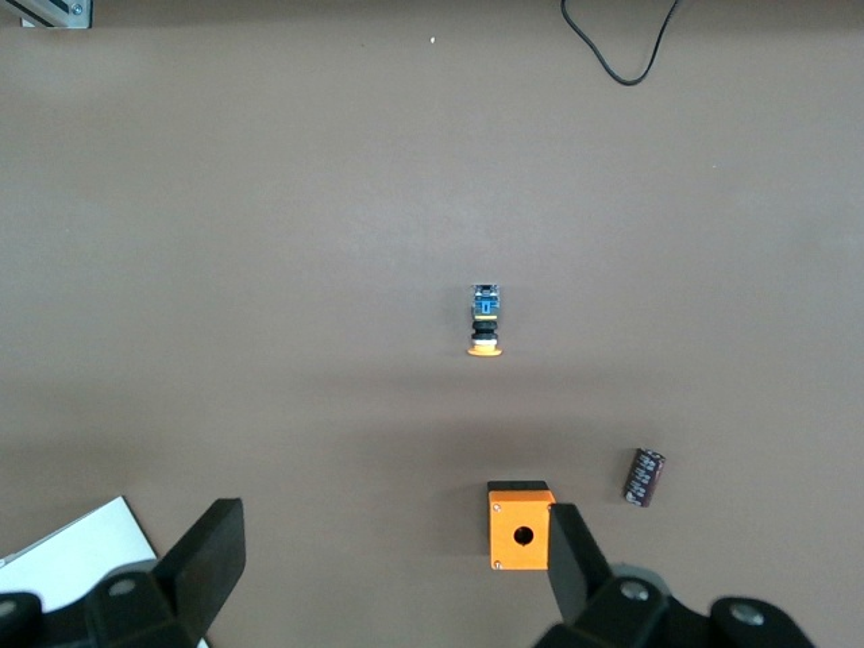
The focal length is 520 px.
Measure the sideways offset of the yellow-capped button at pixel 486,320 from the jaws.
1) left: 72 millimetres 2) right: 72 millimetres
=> 2) right: 72 millimetres
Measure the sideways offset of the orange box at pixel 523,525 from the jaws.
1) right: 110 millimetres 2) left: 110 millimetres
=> 1) right: 110 millimetres
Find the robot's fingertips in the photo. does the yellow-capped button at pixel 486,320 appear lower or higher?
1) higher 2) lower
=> 1) higher
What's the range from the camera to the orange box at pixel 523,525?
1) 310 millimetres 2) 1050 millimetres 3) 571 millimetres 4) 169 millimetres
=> 3) 571 millimetres
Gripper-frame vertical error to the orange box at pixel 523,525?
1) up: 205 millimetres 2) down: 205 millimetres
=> 2) down: 205 millimetres
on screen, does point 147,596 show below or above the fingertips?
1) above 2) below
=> 2) below
